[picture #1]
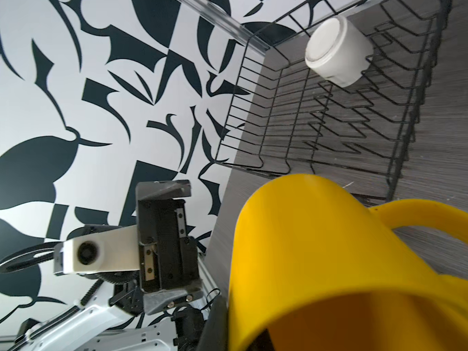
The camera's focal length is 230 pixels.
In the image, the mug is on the right.
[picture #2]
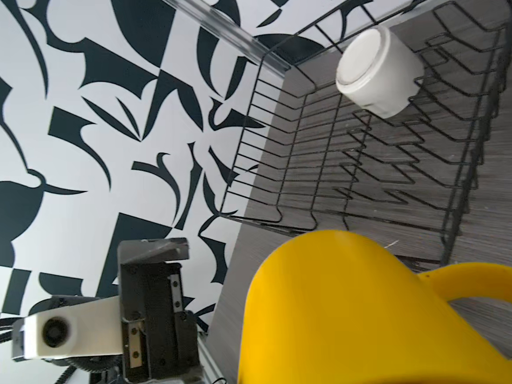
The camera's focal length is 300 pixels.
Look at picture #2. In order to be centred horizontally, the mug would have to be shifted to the left.
